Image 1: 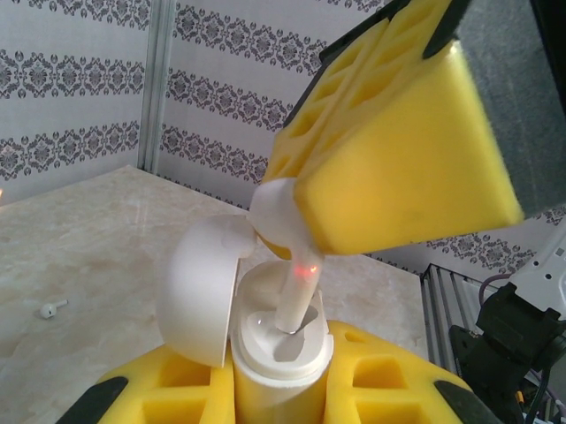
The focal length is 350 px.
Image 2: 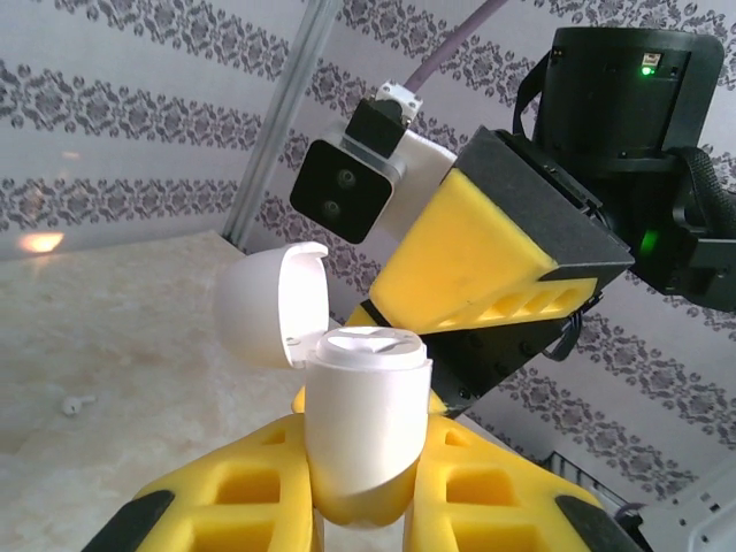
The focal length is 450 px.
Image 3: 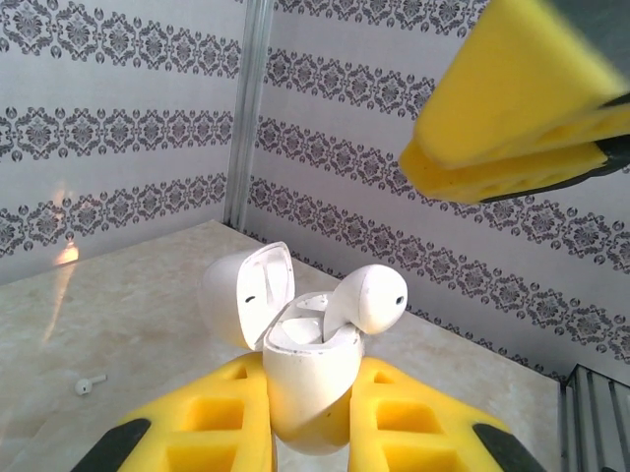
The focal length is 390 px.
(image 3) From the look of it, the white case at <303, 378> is 0.074 meters from the camera.
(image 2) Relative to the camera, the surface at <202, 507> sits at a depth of 0.060 meters.
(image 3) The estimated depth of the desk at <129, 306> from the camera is 0.544 meters.
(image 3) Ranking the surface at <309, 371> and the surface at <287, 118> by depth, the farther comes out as the surface at <287, 118>.
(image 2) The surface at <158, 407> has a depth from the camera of 0.478 meters.
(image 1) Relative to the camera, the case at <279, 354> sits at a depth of 0.068 meters.
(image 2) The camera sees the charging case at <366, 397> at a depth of 0.067 meters.
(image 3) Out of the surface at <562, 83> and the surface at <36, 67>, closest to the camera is the surface at <562, 83>.
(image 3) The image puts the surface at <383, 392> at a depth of 0.072 meters.
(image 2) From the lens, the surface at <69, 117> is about 0.543 meters away.
